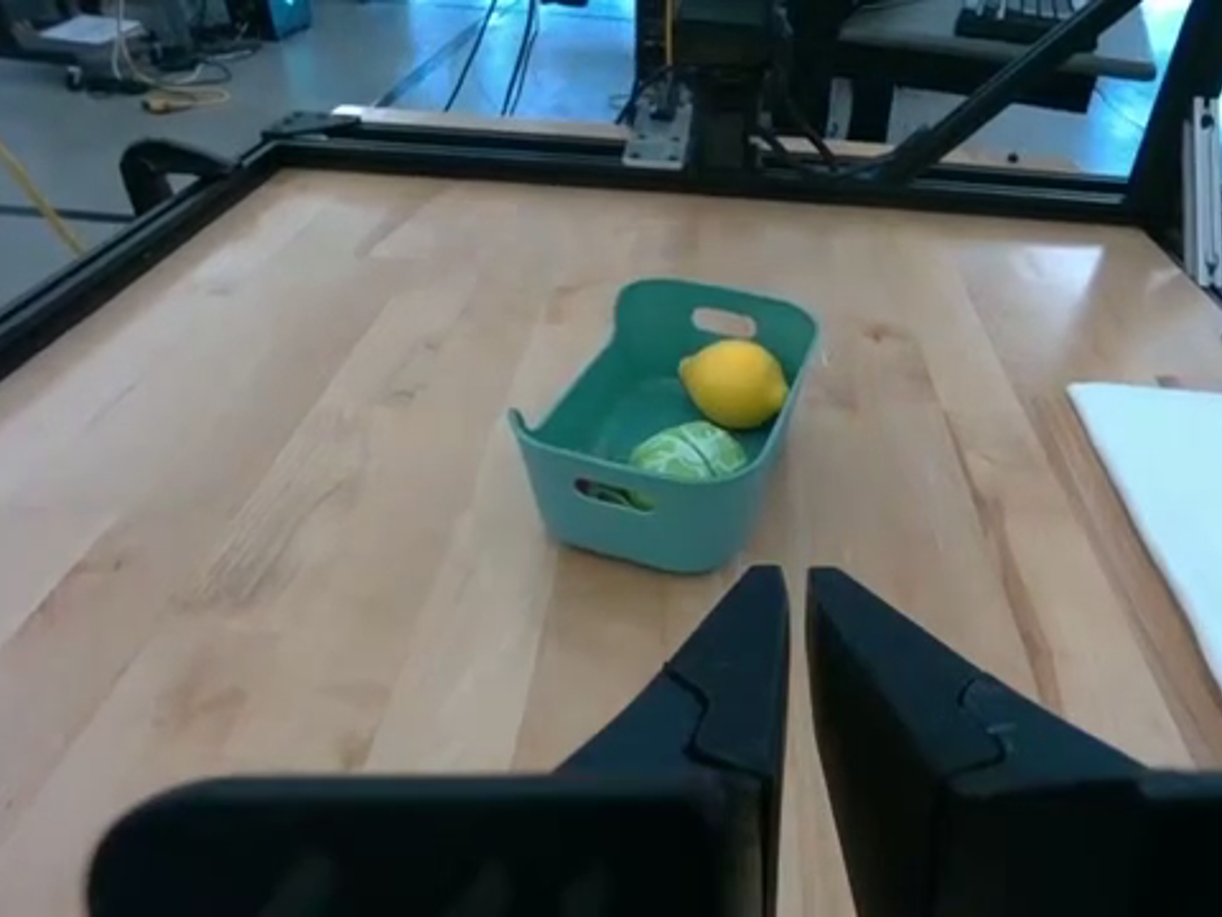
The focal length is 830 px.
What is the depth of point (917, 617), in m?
0.323
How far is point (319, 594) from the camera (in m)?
0.312
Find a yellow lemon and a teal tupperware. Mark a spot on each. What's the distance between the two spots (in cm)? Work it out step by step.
Yellow lemon: pixel (734, 380), depth ≈ 38.7 cm
Teal tupperware: pixel (655, 520), depth ≈ 31.0 cm
Difference across the image ≈ 6.8 cm
Depth difference = 38.7 - 31.0 = 7.7 cm
Total distance = √(difference across the image² + depth difference²) = √(6.8² + 7.7²) = 10.3 cm
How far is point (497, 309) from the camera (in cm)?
49.9
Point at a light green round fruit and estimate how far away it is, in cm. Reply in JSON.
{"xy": [688, 454], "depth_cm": 33.0}
